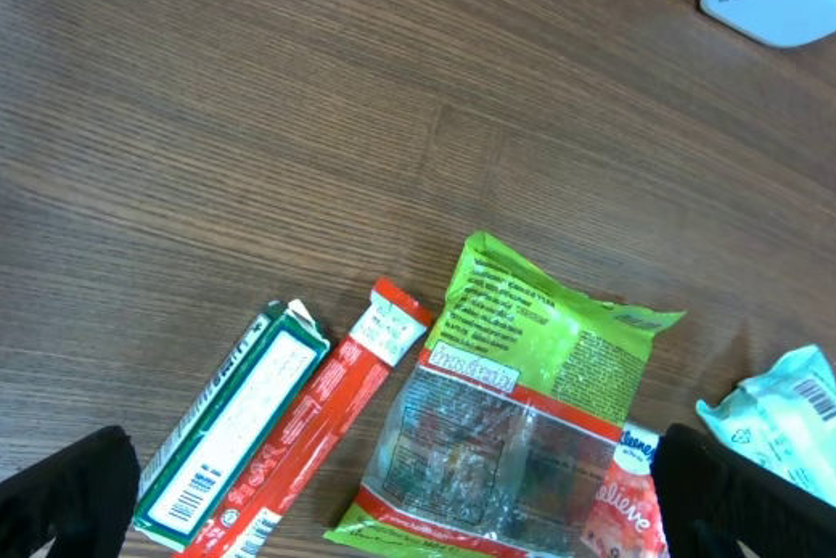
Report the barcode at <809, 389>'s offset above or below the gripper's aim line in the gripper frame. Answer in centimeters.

down by 13.0

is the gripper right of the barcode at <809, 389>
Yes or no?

No.

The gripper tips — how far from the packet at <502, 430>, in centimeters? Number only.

17.9

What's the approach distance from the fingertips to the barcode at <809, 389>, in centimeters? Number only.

17.8

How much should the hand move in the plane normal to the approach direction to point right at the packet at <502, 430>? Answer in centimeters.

right by 5.3 and down by 11.4

